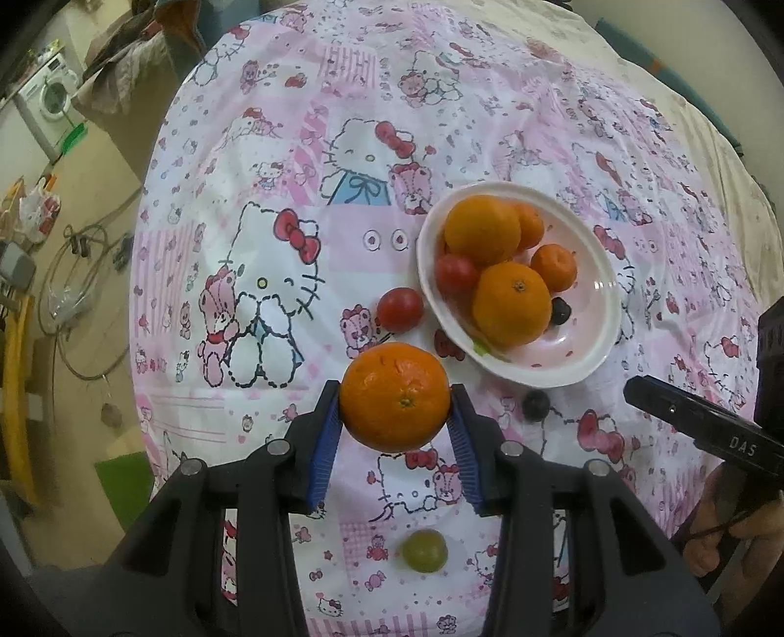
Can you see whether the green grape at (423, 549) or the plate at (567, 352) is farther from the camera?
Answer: plate
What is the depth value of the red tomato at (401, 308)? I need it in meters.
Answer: 0.20
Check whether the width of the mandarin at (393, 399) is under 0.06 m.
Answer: Yes
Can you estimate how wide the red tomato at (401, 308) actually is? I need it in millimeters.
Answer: 33
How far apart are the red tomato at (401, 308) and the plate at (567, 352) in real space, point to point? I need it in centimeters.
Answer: 15
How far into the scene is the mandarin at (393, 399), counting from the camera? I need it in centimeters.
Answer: 10
